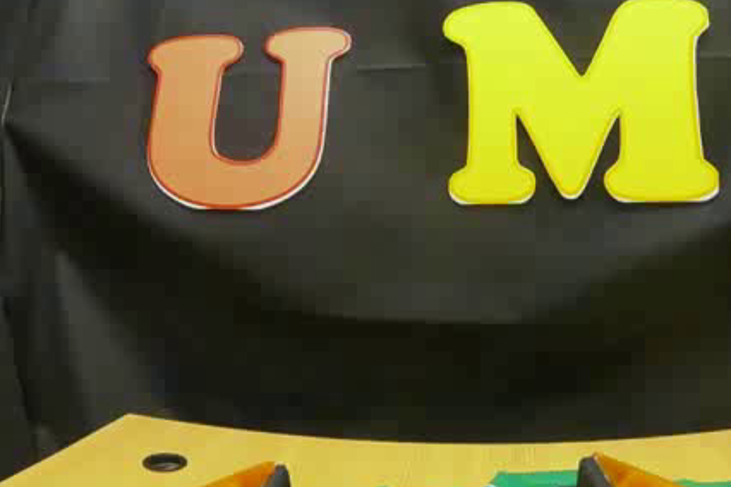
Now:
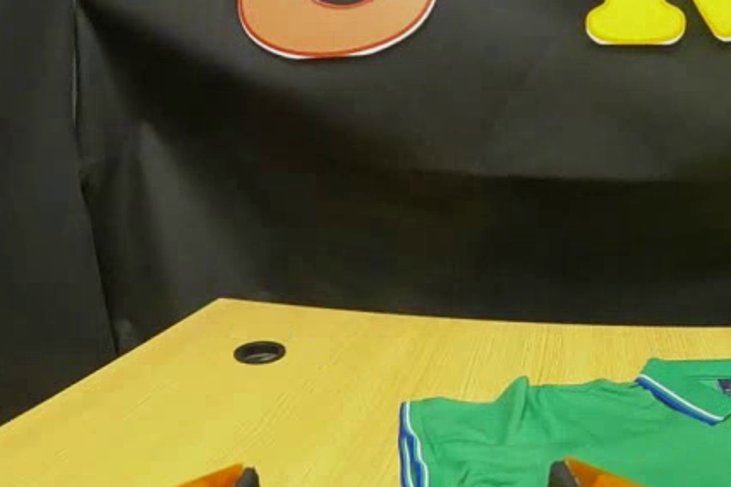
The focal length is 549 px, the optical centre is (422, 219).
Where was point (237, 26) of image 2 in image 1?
[146, 172]
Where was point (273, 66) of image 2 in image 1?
[176, 213]
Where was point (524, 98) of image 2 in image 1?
[391, 251]
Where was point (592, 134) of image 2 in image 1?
[450, 282]
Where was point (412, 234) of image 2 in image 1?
[295, 364]
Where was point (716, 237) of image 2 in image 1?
[563, 365]
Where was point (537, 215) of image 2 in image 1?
[403, 350]
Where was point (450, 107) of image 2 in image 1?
[327, 257]
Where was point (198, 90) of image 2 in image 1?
[110, 224]
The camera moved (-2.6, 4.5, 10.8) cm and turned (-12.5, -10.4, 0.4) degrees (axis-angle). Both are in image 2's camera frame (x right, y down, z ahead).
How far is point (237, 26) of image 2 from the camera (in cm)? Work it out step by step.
Match in image 1: (146, 172)
Lens distortion: too large to triangulate
Depth ≈ 66.2 cm
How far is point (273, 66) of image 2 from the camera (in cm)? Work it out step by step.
Match in image 1: (176, 213)
Lens distortion: too large to triangulate
Depth ≈ 66.0 cm
